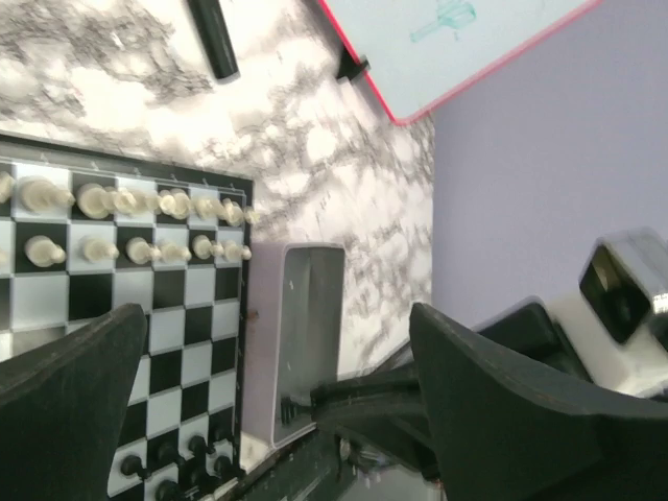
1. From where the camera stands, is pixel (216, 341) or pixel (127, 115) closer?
pixel (127, 115)
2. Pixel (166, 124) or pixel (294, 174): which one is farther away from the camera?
pixel (294, 174)
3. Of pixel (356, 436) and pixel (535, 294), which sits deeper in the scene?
pixel (535, 294)
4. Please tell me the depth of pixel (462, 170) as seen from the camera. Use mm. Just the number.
869
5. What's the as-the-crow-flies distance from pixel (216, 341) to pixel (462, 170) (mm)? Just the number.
637
